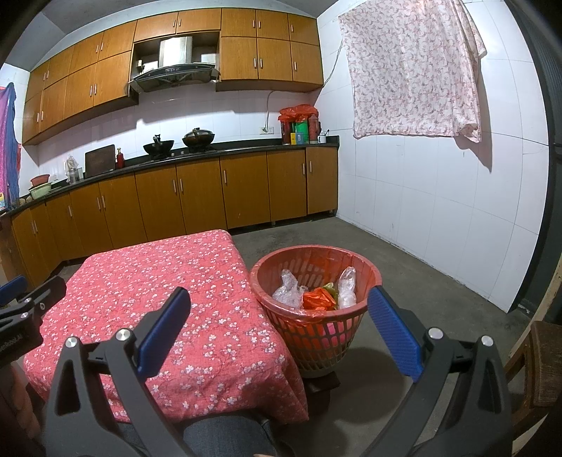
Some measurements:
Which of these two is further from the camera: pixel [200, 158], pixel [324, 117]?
pixel [324, 117]
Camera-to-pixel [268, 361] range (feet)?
0.8
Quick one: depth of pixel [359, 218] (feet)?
6.2
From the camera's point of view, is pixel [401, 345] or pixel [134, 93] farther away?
pixel [134, 93]
